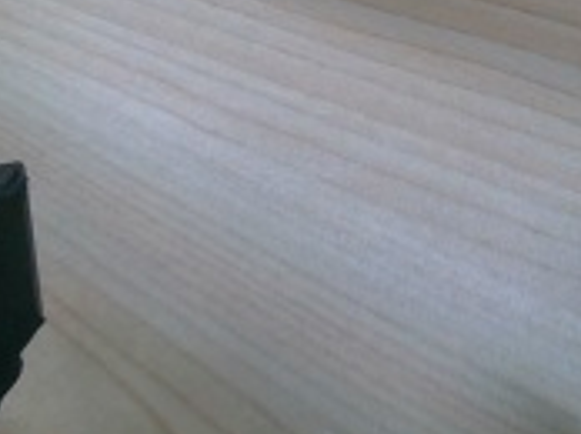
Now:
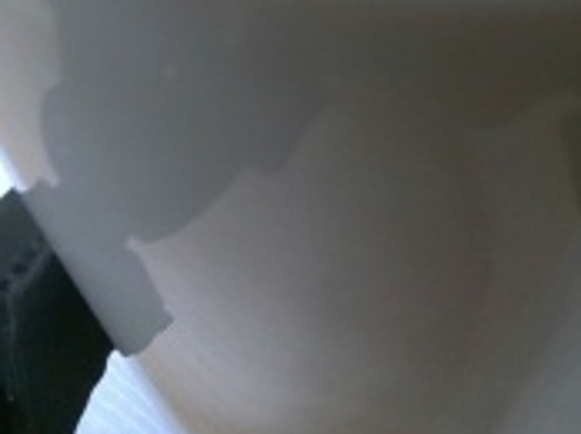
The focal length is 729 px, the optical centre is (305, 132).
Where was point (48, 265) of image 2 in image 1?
on the gripper
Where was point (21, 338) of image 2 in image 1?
on the gripper
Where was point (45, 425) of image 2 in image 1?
on the gripper
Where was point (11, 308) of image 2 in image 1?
on the gripper
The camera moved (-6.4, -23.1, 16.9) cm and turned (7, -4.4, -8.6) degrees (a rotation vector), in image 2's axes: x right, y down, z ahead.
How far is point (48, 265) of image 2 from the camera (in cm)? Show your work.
Match in image 1: it moves with the camera, so can't triangulate
Depth: about 7.1 cm
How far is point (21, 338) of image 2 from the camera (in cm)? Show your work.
Match in image 1: it moves with the camera, so can't triangulate
Depth: about 6.6 cm
